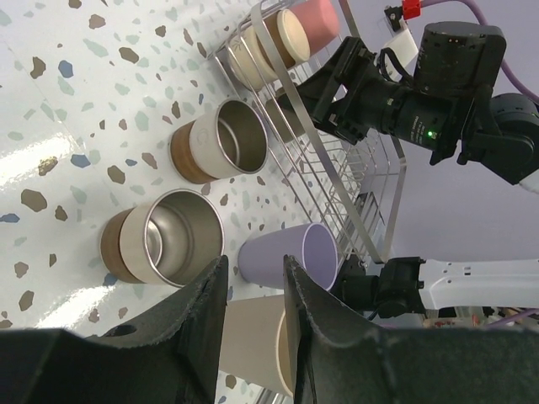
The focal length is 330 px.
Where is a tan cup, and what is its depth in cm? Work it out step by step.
Pixel: (255, 355)
Edge pixels: (247, 300), (257, 384)
Apparent size = √((257 - 247)² + (384 - 300)²) = 85 px
True size ≈ 7.0 cm
Depth = focal length · true size / apparent size = 330 · 7.0 / 85 = 27.2 cm
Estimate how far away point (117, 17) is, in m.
0.330
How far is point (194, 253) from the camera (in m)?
0.304
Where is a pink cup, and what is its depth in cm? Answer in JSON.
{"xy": [317, 16], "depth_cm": 40.7}
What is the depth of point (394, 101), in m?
0.350
